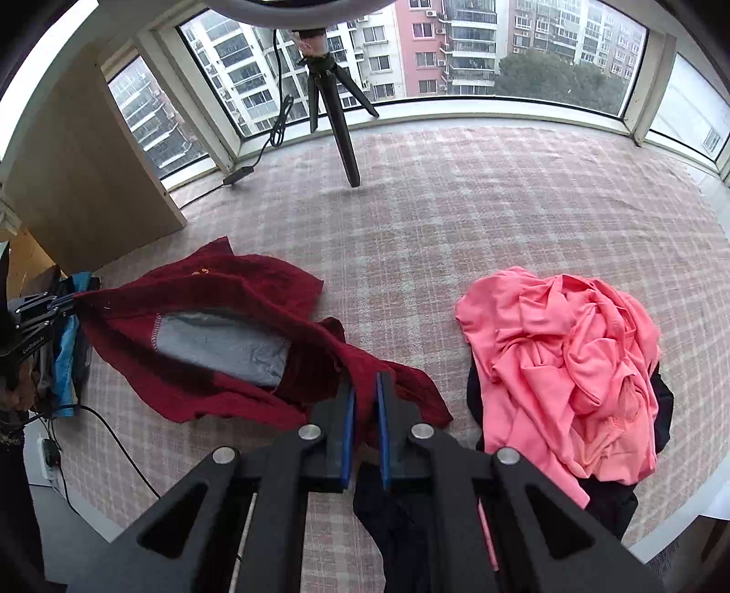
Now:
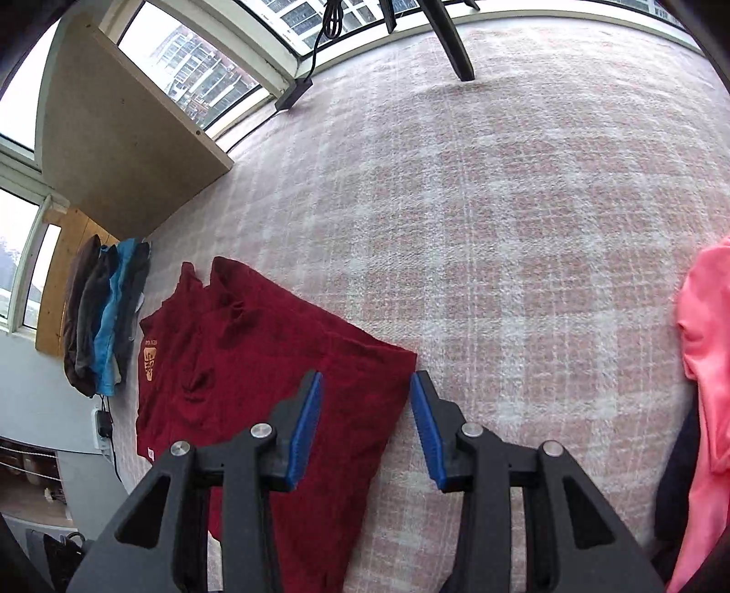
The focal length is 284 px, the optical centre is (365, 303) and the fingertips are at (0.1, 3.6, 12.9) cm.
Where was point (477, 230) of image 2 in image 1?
[348, 283]
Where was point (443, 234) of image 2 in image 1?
[331, 285]
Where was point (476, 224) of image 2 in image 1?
[347, 280]
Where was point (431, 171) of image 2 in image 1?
[326, 250]
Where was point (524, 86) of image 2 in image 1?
[388, 191]
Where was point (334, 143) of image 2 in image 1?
[268, 224]
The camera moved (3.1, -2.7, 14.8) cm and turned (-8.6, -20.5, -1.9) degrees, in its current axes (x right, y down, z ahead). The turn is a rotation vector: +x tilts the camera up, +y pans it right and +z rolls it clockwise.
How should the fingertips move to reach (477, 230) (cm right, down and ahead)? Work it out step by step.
Same point in image 1: (348, 283)
Lens distortion: too large to triangulate
Depth ~ 13.7 cm
Right of the camera ~ 5.9 cm
Down from the camera ~ -3.9 cm
From the fingertips = (right, down, depth) - fingertips = (5.9, -3.9, 13.7) - (0.1, 3.6, 12.9) = (5.8, -7.5, 0.8) cm
Would the fingertips close on that exact spot? no
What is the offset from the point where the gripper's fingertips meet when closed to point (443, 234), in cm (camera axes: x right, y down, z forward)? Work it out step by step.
Same point in image 1: (331, 285)
Lens distortion: small
Corrected for the turn = (331, 285) rotated by (8.6, 20.5, 1.9) degrees = (436, 241)
Disparity in x = 436 - 443 = -7 px, too small to triangulate
Depth ~ 14.6 cm
Right of the camera ~ 4.2 cm
Down from the camera ~ -3.8 cm
From the fingertips = (right, down, depth) - fingertips = (4.2, -3.8, 14.6) - (0.1, 3.6, 12.9) = (4.1, -7.4, 1.7) cm
Would the fingertips close on that exact spot? no
